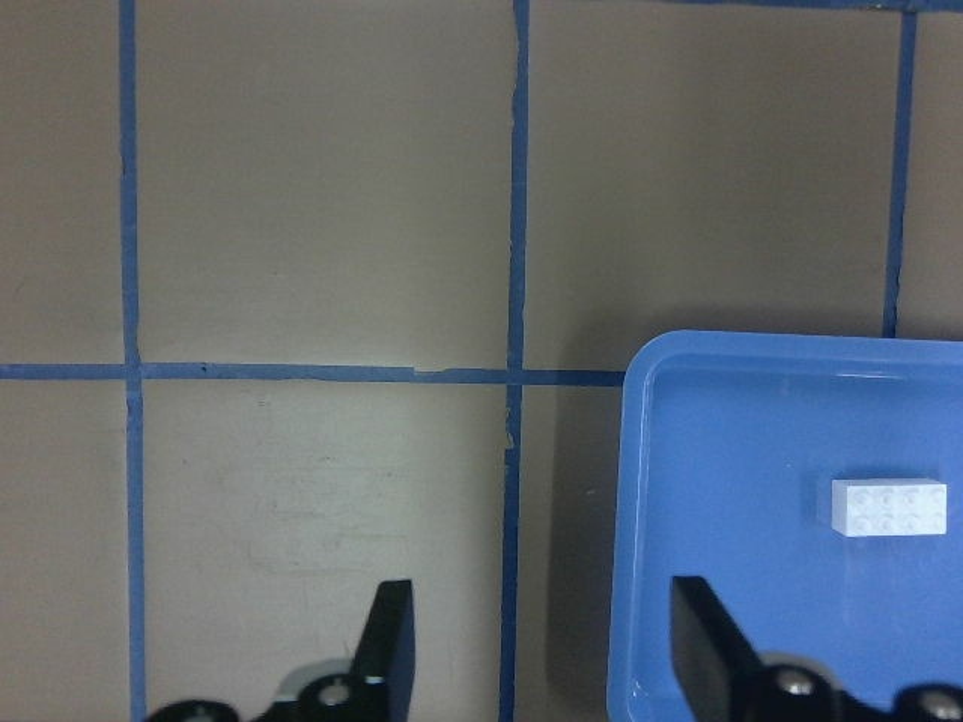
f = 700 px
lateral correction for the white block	right
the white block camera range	17.1 inches
